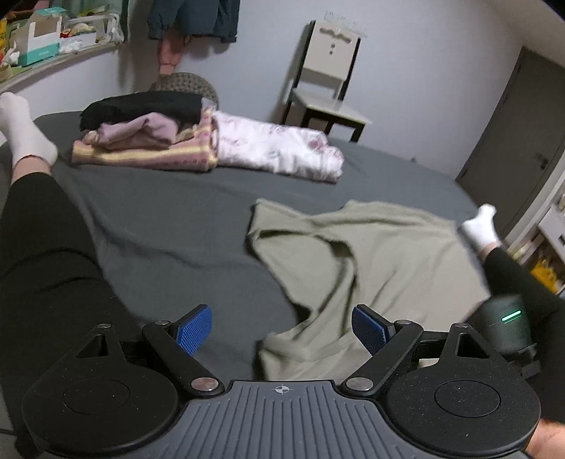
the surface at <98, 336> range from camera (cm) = 7.5
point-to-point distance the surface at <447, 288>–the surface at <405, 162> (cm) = 53.3
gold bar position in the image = not found
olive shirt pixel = <371, 254>
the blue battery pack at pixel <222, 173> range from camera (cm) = can't see any blue battery pack
